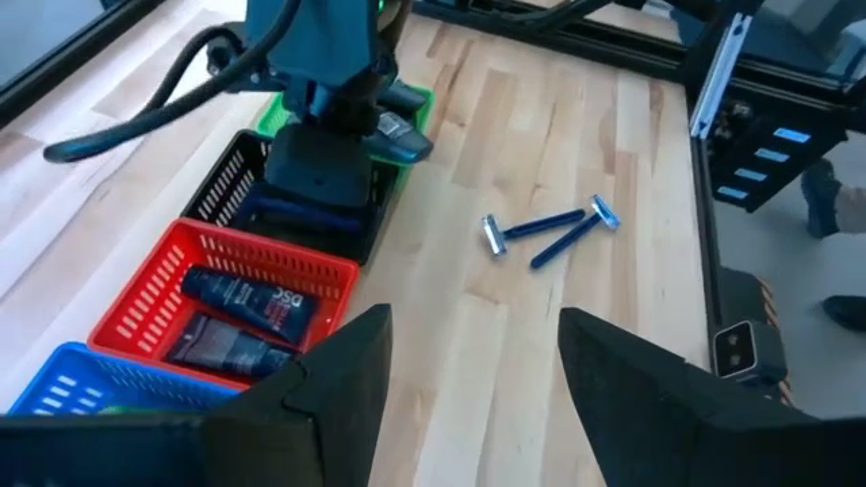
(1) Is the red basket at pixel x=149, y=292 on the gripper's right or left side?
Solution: left
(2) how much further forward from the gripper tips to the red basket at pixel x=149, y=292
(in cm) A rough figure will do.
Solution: 21
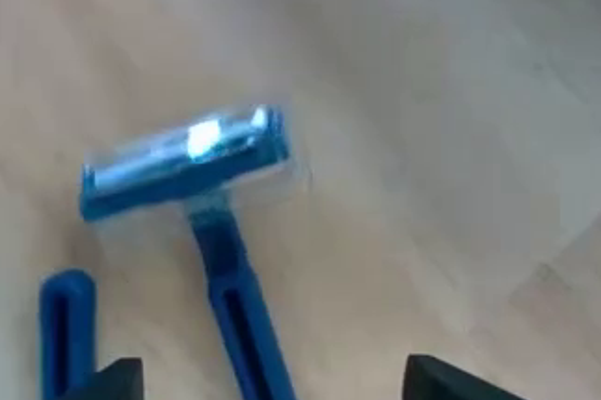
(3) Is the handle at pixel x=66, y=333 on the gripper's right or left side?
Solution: left
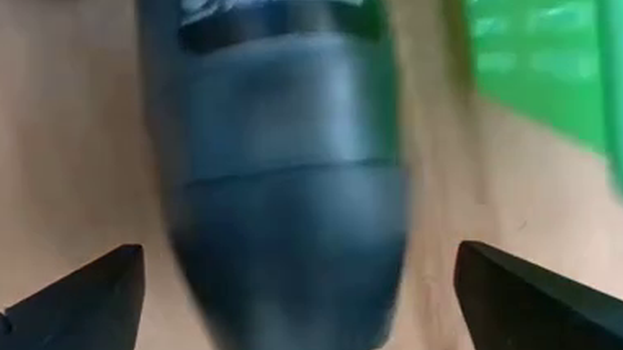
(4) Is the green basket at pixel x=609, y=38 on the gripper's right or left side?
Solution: right
